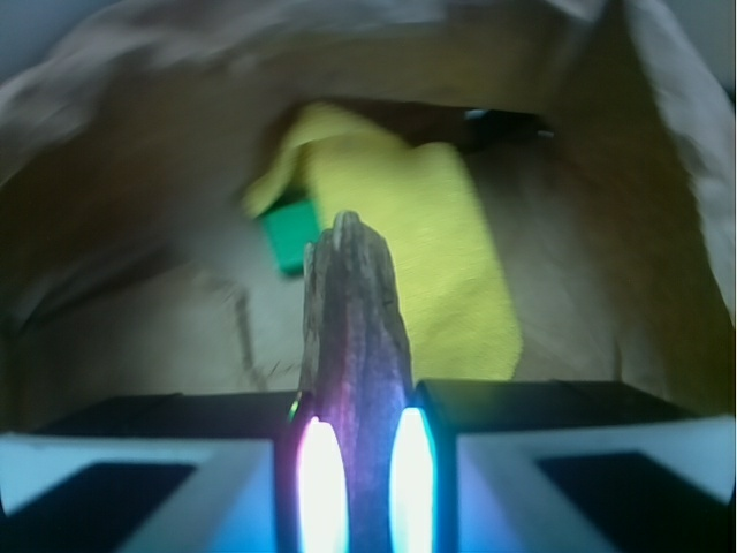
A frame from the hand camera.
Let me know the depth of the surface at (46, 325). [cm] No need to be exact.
I'd estimate 17 cm.
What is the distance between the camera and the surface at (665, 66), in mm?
The surface at (665, 66) sits about 79 mm away.
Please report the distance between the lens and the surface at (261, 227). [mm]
It's about 181 mm away.
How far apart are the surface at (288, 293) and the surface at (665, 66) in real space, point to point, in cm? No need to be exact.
Close to 15 cm.
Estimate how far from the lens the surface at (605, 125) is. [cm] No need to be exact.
It's about 11 cm away.
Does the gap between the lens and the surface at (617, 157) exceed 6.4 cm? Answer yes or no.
Yes
